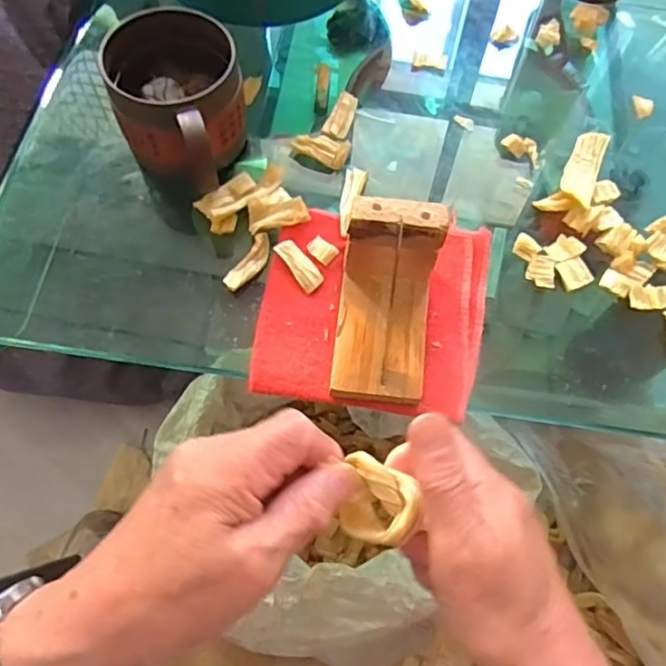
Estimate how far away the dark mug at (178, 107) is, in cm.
43.9
